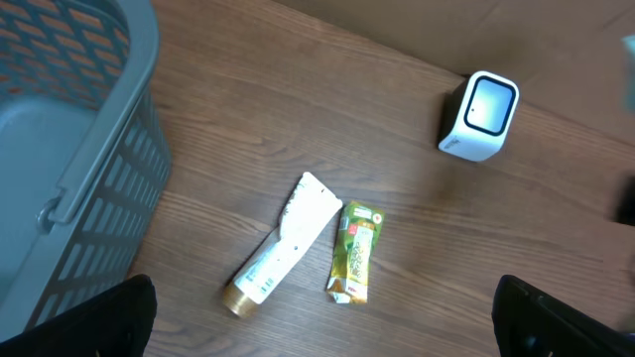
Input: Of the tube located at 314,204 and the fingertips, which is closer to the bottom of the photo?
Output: the fingertips
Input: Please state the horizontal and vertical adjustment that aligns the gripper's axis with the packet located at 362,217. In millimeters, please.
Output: right 61, down 177
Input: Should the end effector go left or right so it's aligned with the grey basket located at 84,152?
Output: left
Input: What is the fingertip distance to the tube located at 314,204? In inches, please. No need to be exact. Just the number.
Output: 15
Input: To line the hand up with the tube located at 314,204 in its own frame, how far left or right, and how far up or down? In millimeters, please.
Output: left 8, down 164
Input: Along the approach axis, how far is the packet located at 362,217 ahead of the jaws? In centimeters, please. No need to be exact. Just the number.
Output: 32
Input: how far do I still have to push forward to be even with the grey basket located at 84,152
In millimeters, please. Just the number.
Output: 111
